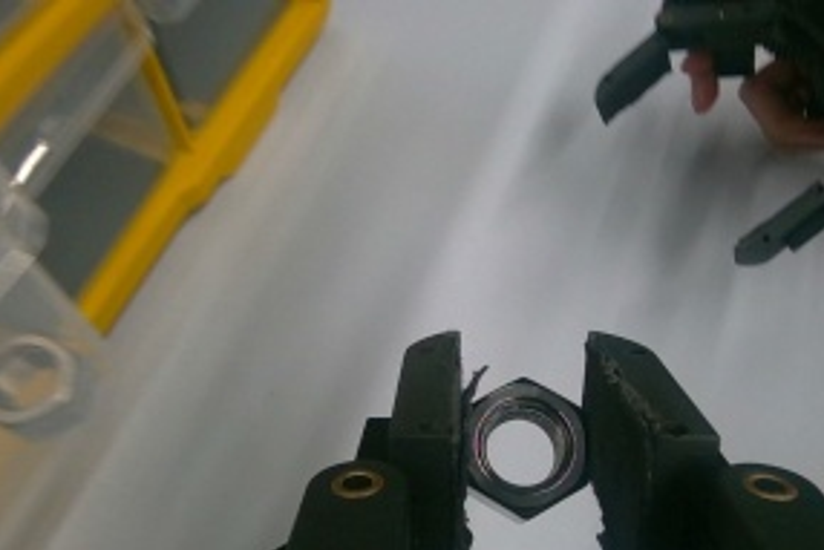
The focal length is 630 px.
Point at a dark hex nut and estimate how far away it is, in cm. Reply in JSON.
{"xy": [522, 398], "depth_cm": 9.2}
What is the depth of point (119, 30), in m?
0.22
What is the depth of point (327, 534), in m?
0.06
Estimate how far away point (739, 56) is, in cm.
27.5
